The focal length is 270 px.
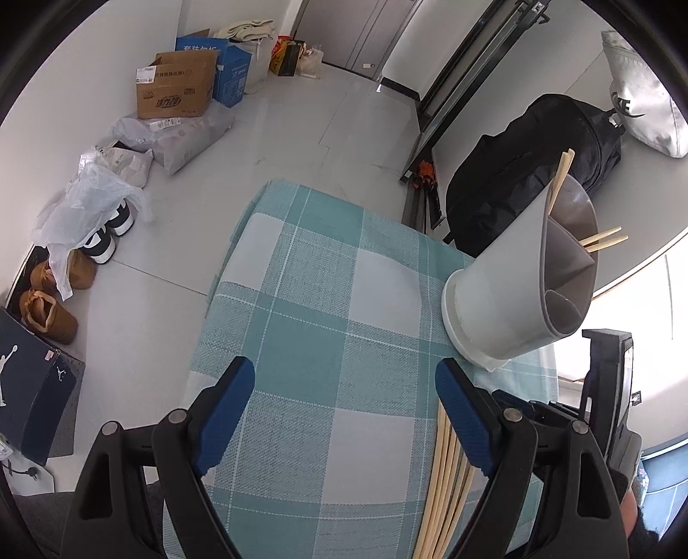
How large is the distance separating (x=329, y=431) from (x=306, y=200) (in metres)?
0.211

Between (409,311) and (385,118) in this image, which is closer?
(409,311)

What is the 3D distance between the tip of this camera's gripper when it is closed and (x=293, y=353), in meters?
0.067

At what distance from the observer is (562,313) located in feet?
0.558

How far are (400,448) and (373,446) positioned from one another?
2.5 centimetres

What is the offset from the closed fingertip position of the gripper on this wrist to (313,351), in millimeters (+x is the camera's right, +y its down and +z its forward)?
(-22, 8, 62)

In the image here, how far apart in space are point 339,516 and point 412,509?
2.49 inches

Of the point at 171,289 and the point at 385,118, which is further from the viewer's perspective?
the point at 385,118

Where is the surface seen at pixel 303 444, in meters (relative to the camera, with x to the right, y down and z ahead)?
(-0.027, 0.103, 0.160)

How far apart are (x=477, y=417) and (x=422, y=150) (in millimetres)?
1074

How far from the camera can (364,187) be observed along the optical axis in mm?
958

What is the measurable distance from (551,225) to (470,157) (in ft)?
1.770

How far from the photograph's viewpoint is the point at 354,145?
3.547 feet

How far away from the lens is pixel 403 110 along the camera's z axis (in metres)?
1.552

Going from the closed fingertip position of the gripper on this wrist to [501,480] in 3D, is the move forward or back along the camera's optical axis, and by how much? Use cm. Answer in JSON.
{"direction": "back", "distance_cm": 8.6}

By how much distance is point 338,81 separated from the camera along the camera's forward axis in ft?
4.741

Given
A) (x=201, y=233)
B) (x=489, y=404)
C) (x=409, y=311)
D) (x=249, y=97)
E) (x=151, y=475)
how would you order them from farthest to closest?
(x=249, y=97) > (x=201, y=233) > (x=151, y=475) > (x=409, y=311) > (x=489, y=404)

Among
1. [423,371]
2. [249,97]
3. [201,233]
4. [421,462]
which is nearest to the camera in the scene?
[421,462]

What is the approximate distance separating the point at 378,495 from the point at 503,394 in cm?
15.2

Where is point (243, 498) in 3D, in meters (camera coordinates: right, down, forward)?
(-0.066, 0.135, 0.126)

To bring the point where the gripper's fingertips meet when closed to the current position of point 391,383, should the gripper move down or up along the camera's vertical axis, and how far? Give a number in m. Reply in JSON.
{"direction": "down", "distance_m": 0.038}

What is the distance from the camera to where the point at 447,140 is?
3.474 ft

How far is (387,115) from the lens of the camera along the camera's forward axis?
1.393 meters

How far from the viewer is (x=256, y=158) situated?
837 mm

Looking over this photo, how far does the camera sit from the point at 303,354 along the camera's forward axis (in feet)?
0.618

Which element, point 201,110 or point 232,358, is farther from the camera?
point 201,110

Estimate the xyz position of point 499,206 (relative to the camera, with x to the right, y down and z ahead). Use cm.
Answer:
(29.8, -16.7, 42.4)
